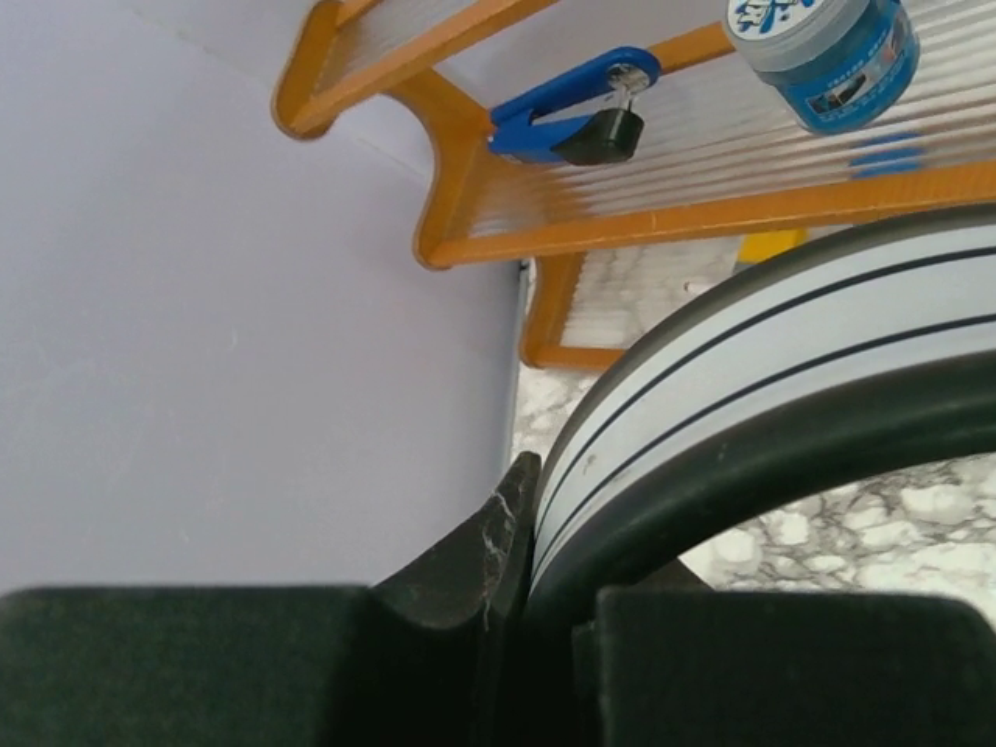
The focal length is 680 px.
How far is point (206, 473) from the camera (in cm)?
50.5
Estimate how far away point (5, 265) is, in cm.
44.1
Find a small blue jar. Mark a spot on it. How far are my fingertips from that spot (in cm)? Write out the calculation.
Where the fingertips would meet: pixel (564, 466), depth ≈ 14.9 cm
Small blue jar: pixel (831, 50), depth ≈ 28.2 cm
Forward = object depth - fingertip depth = 28.2 - 14.9 = 13.3 cm
Right of the fingertips ≈ 10.6 cm
Down from the fingertips ≈ -15.8 cm
Distance = sqrt(forward^2 + right^2 + down^2) = sqrt(13.3^2 + 10.6^2 + (-15.8)^2) = 23.2 cm
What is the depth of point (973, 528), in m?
0.370
